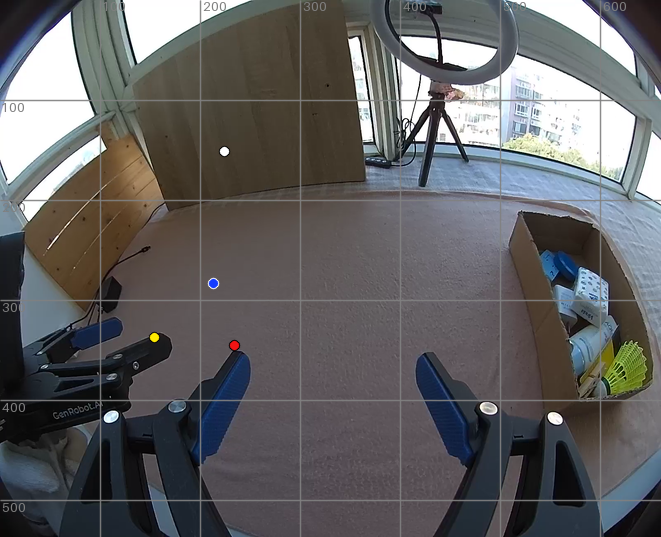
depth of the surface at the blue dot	36.9 cm
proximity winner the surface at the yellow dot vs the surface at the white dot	The surface at the yellow dot
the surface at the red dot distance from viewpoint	29.2 cm
